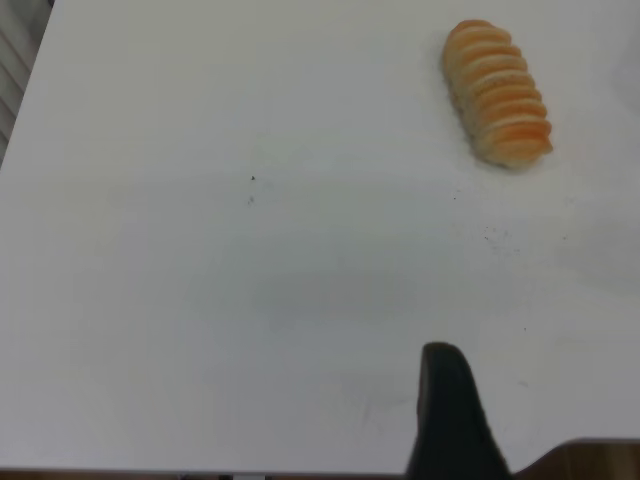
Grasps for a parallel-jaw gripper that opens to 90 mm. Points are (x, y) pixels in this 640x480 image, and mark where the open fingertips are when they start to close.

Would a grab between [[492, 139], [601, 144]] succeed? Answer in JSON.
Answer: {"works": false, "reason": "finger_hits_object"}

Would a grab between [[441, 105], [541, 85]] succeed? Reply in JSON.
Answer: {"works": true}

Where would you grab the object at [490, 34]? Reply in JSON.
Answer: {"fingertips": [[449, 115], [537, 82]]}

